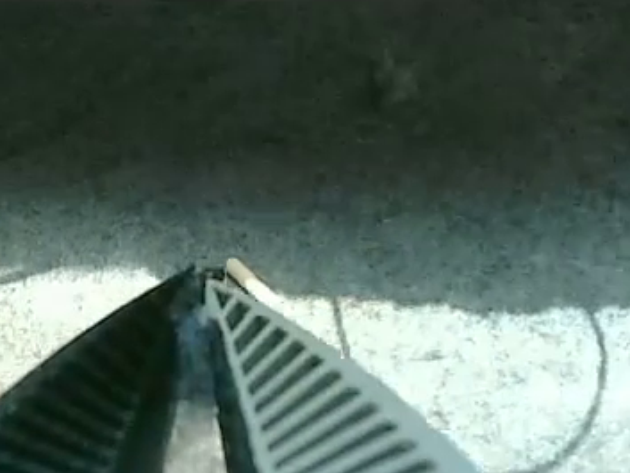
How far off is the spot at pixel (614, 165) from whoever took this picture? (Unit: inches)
Somewhere near 13.6 inches.
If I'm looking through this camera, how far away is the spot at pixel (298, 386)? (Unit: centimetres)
About 10.7 centimetres from the camera.
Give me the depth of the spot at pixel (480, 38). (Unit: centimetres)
Roughly 35.8 centimetres.
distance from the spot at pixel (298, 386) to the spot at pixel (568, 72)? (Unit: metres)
Around 0.289 metres.
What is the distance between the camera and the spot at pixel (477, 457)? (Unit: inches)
It's roughly 11.4 inches from the lens.
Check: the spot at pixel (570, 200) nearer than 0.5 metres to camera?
yes
